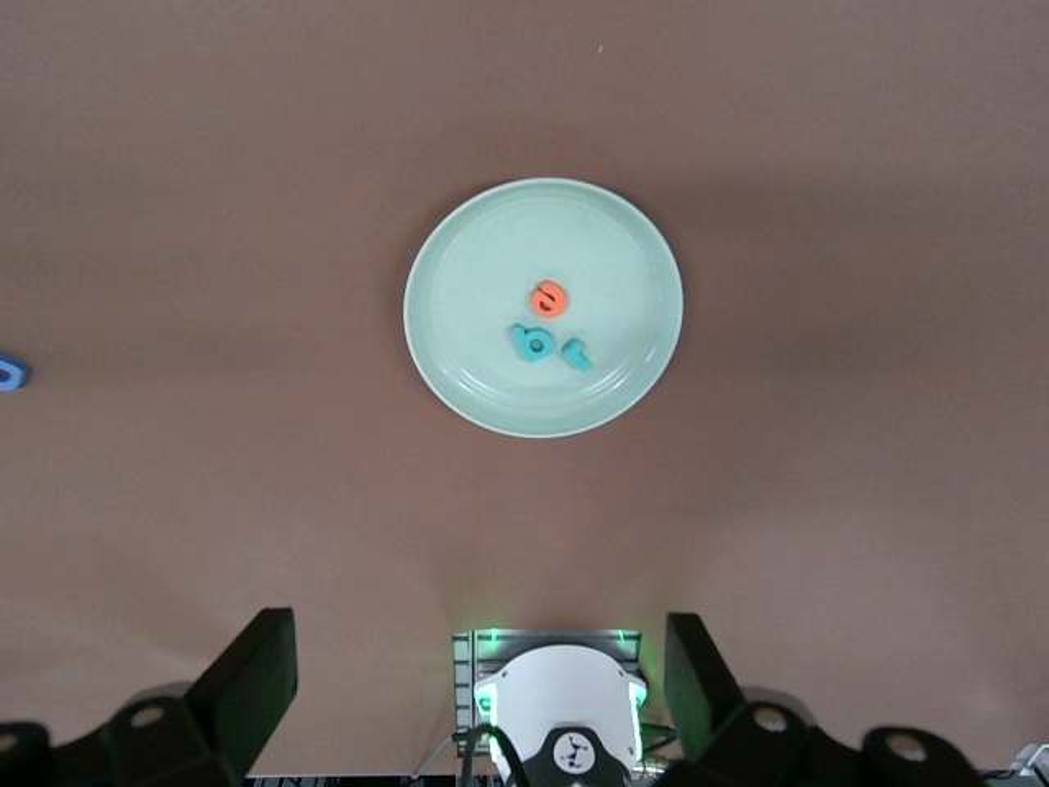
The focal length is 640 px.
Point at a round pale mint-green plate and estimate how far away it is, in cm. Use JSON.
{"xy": [526, 233], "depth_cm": 44.0}
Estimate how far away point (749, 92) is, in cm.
40.3
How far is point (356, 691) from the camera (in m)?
0.700
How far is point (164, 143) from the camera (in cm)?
40.8
